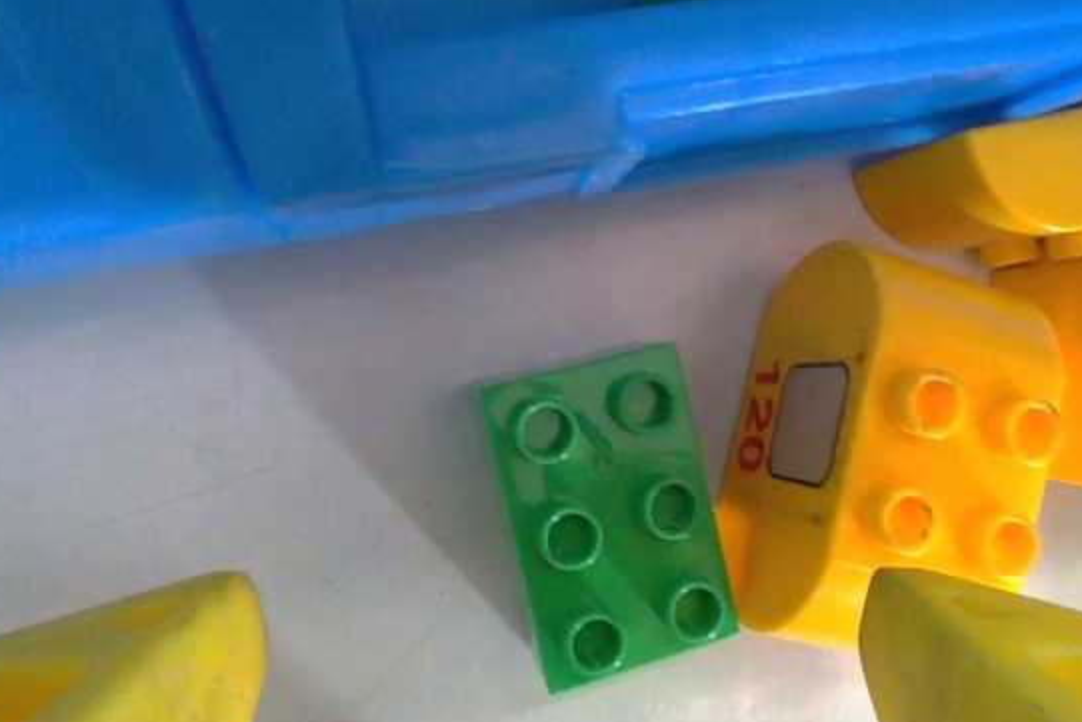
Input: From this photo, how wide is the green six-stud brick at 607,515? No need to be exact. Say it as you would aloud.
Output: Three centimetres.
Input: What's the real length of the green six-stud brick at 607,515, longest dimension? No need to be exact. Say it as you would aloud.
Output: Five centimetres.
